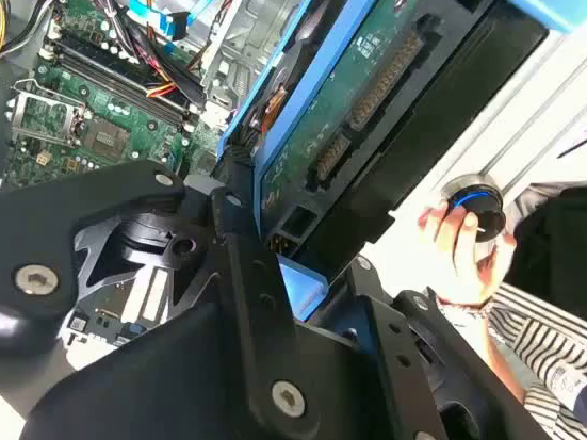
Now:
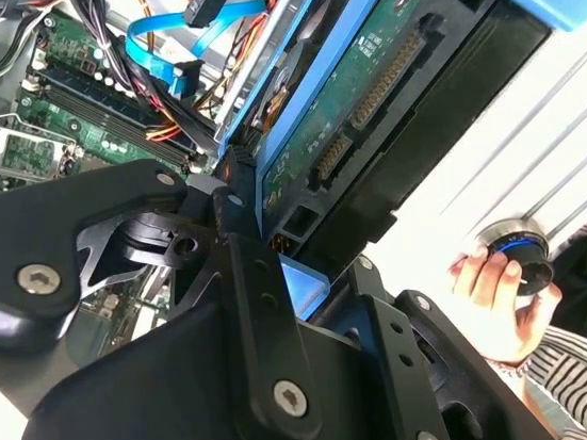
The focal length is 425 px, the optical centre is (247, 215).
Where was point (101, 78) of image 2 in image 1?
[107, 47]
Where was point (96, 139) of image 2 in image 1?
[103, 103]
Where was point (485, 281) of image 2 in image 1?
[446, 231]
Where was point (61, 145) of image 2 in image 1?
[72, 108]
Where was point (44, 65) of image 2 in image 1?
[58, 35]
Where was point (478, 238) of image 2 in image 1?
[441, 192]
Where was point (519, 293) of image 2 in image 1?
[477, 240]
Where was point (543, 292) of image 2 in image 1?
[499, 240]
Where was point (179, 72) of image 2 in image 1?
[171, 19]
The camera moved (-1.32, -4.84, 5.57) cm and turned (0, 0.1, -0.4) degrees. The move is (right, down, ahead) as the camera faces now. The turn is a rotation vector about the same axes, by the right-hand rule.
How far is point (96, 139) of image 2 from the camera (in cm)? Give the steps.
In image 1: (103, 103)
Lens distortion: small
Without the rotation = (103, 103) rotated by (0, -0.1, 0.4) degrees = (103, 102)
Shift in y = 102 - 139 = -37 px
Pixels from centre = 102 - 215 = -113 px
Depth = (focal length · move down - pixels from centre · move ahead) / shift = (425 · (-4.84) - (-113) · 5.57) / (-37) = (-2057 - (-629.41)) / (-37) = -1427.59 / (-37) = 38.6 cm
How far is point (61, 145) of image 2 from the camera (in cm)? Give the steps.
In image 1: (72, 108)
Lens distortion: small
Without the rotation = (72, 108) rotated by (0, -0.1, 0.4) degrees = (72, 107)
Shift in y = 107 - 145 = -38 px
Pixels from centre = 107 - 215 = -108 px
Depth = (focal length · move down - pixels from centre · move ahead) / shift = (425 · (-4.84) - (-108) · 5.57) / (-38) = (-2057 - (-601.56)) / (-38) = -1455.44 / (-38) = 38.3 cm
